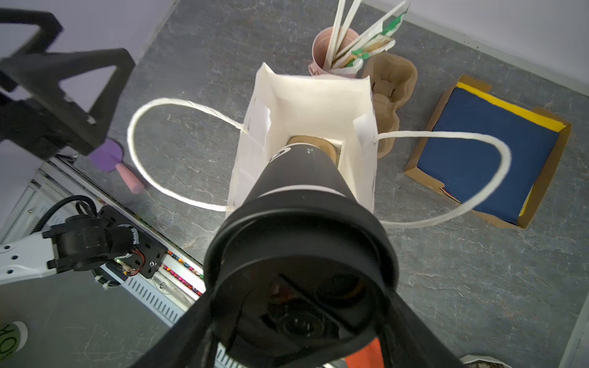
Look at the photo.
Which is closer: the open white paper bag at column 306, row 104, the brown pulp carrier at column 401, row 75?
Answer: open white paper bag
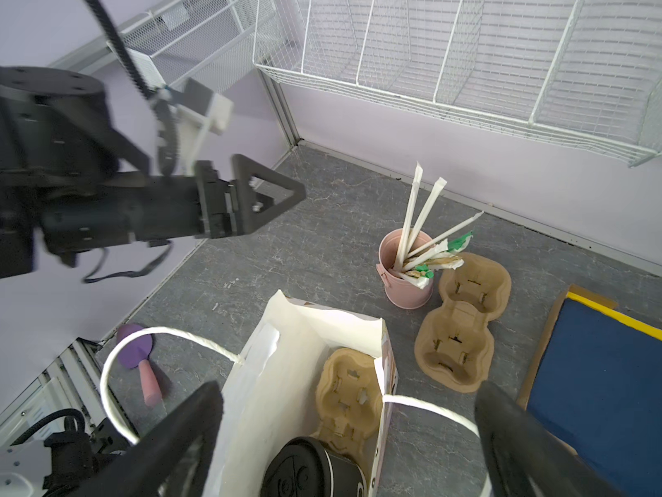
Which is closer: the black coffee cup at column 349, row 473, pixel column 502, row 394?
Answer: pixel column 502, row 394
